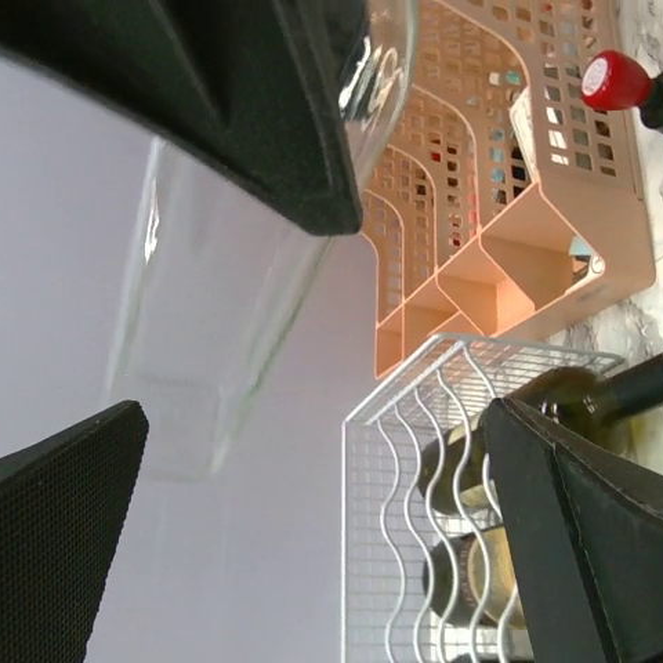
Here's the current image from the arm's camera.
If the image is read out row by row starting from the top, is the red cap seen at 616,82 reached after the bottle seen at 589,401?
No
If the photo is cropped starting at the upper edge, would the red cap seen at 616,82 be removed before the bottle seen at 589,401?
Yes
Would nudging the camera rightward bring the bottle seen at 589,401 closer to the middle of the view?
Yes
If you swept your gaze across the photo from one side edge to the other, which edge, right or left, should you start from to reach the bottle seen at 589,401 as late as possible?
Left
